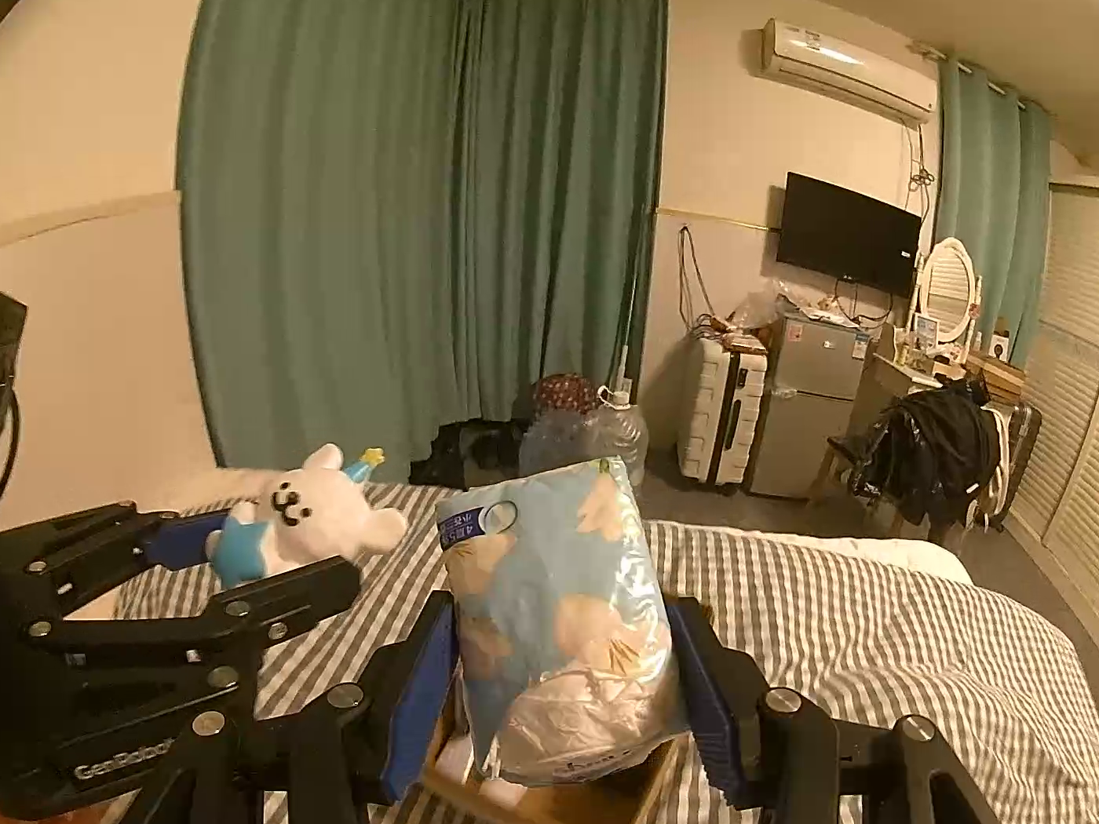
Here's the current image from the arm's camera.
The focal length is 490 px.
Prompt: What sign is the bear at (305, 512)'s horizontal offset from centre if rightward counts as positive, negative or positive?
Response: Negative.

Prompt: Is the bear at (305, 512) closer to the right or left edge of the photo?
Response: Left.

